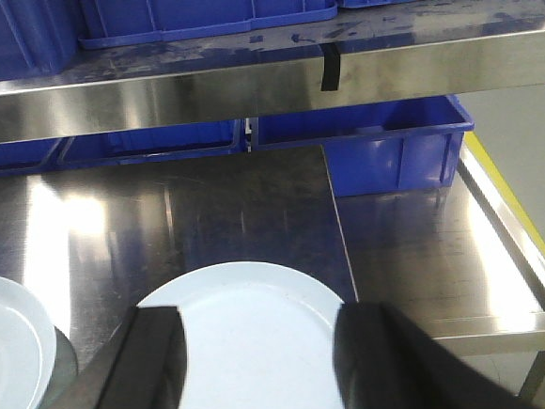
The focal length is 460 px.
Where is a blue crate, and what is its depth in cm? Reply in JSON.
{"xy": [387, 146], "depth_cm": 101.7}
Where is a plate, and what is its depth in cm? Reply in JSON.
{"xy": [260, 392], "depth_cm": 31.1}
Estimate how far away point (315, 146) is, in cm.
54.0
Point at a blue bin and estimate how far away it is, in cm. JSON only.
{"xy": [210, 138], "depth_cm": 121.7}
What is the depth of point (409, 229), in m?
1.007
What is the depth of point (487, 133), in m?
1.815
